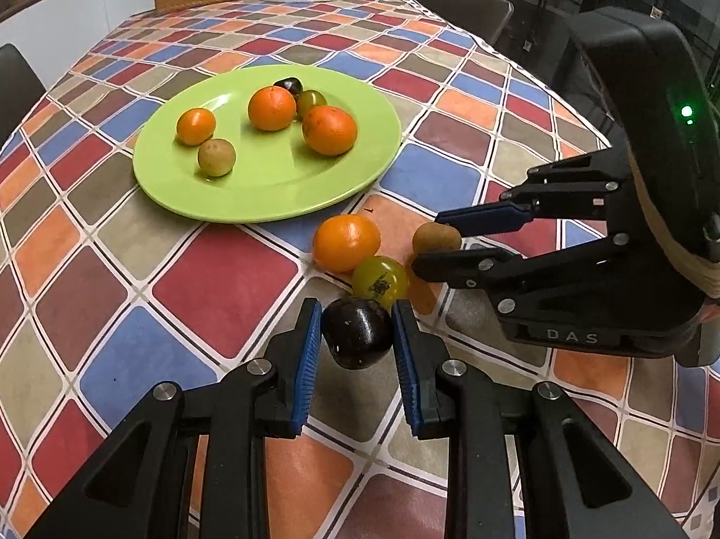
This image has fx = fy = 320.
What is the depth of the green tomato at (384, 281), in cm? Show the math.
True size ~ 2.9 cm
Edges: (355, 268), (407, 292)
Apparent size = sqrt((407 - 355)**2 + (292 - 268)**2) = 57 px
Depth = focal length * true size / apparent size = 320 * 2.9 / 57 = 16.3 cm
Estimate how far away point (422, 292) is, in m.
0.176
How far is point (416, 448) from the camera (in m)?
0.121
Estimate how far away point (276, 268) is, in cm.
17.7
